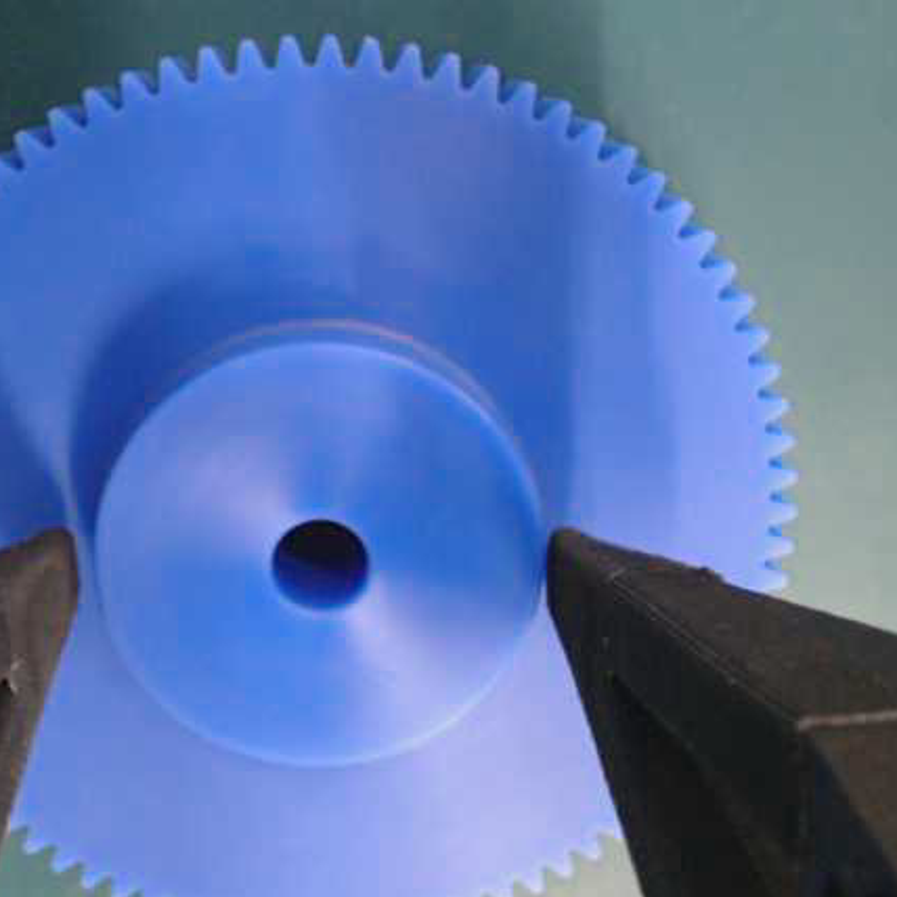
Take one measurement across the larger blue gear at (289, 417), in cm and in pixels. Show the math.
Physical size ≈ 11.9 cm
Edges: (82, 108), (579, 850)
Apparent size = √((579 − 82)² + (850 − 108)²) = 893 px
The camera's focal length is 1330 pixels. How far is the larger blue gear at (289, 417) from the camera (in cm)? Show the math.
Distance = focal length × physical size ÷ apparent size = 1330 × 11.9 ÷ 893 = 17.7 cm
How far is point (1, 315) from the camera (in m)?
0.164
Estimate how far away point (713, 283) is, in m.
0.165
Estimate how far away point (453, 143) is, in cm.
15.9
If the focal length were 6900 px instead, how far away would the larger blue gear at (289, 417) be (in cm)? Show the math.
Distance = focal length × physical size ÷ apparent size = 6900 × 11.9 ÷ 893 = 91.9 cm
